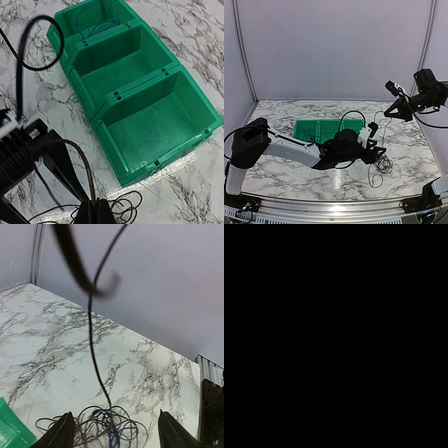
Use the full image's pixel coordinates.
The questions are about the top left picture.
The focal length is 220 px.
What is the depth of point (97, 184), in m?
0.352
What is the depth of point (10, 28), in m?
0.564
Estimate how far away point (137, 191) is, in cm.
33.7
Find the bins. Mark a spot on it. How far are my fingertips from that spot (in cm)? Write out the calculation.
Where the fingertips would meet: at (95, 209), depth: about 9.4 cm
Bins: at (123, 62), depth: about 45.3 cm
Forward = object depth - fingertip depth = 45.3 - 9.4 = 35.9 cm
Right of the fingertips: about 6.4 cm
Down from the fingertips: about -12.7 cm
Total distance = sqrt(forward^2 + right^2 + down^2) = sqrt(35.9^2 + 6.4^2 + (-12.7)^2) = 38.6 cm
